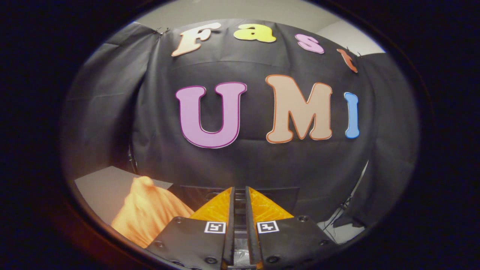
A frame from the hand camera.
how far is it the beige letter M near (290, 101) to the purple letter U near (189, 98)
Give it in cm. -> 40.2 centimetres or so.
